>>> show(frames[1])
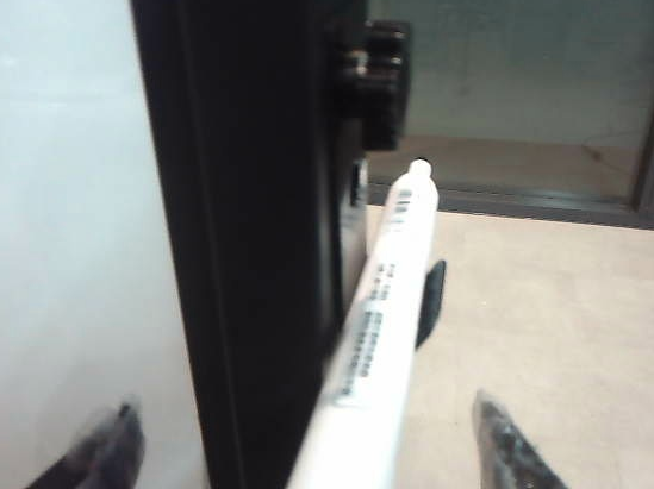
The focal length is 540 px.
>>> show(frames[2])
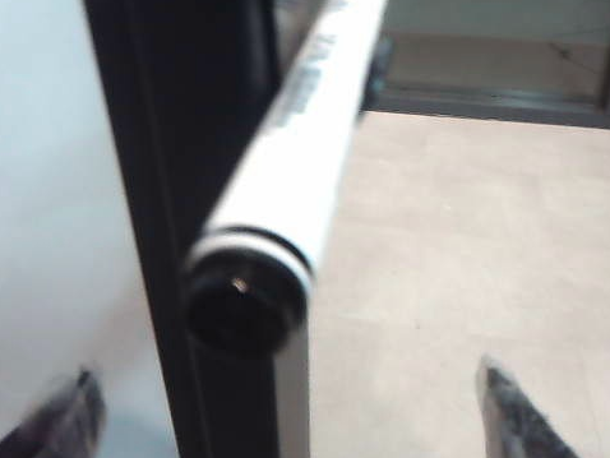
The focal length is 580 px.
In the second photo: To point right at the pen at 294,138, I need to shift 1 mm to the right and 39 mm up.
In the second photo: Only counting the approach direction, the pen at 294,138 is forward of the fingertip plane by 11 mm.
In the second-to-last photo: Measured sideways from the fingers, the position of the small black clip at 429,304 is 23 mm to the right.
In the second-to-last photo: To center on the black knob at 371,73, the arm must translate right.
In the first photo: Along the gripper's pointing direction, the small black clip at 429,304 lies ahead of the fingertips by 26 mm.
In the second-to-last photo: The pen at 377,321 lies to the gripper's right.
